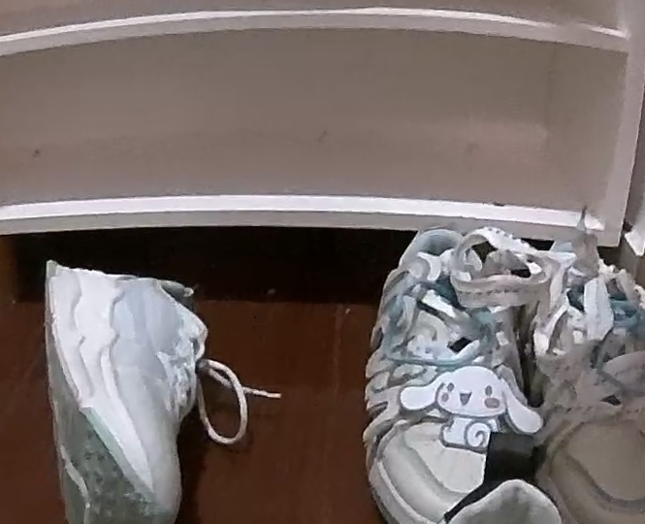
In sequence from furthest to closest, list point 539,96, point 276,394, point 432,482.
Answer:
point 539,96 > point 276,394 > point 432,482

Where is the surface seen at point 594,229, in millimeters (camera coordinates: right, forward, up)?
(214, 544, 34)

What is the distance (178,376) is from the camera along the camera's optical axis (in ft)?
1.412

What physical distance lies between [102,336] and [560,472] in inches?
10.72

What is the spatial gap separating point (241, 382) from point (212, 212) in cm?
14.2

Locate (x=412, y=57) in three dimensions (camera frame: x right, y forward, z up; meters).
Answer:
(0.093, 0.690, 0.202)

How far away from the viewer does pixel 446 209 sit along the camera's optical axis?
557 mm

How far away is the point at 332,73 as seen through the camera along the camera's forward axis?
70.4 cm

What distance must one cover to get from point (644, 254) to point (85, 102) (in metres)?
0.552

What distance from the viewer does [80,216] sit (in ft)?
1.878

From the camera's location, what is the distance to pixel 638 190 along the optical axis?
495 mm

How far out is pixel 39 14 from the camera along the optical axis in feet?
2.039

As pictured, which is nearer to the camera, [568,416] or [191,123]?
[568,416]

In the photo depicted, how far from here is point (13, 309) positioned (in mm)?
603

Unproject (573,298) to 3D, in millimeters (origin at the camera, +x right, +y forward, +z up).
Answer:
(152, 419, -15)

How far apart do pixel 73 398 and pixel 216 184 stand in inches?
11.16

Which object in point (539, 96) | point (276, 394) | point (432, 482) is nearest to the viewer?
point (432, 482)

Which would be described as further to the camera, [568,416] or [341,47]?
[341,47]

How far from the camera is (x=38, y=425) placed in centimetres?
46.2

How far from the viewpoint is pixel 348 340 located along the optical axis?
0.546 metres

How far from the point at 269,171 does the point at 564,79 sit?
10.65 inches

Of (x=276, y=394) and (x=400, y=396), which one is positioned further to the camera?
(x=276, y=394)

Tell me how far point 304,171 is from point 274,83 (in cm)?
13.6
